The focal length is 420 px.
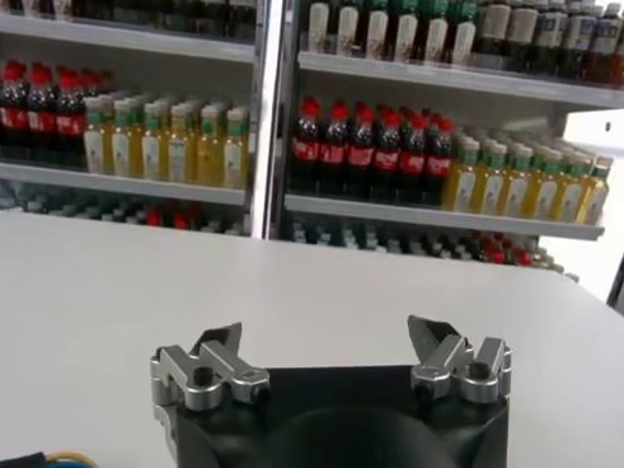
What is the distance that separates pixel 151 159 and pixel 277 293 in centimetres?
79.6

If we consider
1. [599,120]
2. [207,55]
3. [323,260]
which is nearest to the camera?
[323,260]

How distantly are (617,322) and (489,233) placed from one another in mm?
883

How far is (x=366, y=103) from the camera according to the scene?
4.494ft

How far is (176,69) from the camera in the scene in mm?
1360

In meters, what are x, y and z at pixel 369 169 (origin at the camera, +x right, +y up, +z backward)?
(0.154, 0.172, -1.137)

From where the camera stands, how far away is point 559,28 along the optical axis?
1038mm

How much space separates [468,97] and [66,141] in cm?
120.8

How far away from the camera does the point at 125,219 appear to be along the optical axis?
1271mm

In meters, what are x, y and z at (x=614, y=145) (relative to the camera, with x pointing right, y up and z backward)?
(1.144, 0.334, -1.571)

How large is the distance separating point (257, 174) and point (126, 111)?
0.40 metres

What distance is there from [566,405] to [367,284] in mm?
237

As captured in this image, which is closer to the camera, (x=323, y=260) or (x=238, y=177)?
(x=323, y=260)

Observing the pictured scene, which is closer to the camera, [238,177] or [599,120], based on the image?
[238,177]

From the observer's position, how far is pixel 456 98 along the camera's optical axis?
138.2cm

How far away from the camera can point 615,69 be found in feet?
3.54

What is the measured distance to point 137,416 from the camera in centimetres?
28.8

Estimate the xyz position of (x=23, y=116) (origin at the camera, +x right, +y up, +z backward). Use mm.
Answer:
(-741, 301, -1088)

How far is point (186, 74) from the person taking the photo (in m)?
1.37

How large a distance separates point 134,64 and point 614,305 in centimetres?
160.1

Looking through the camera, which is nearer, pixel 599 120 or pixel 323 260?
pixel 323 260

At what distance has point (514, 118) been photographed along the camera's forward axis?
1419mm

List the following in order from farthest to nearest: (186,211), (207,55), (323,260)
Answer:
1. (186,211)
2. (207,55)
3. (323,260)
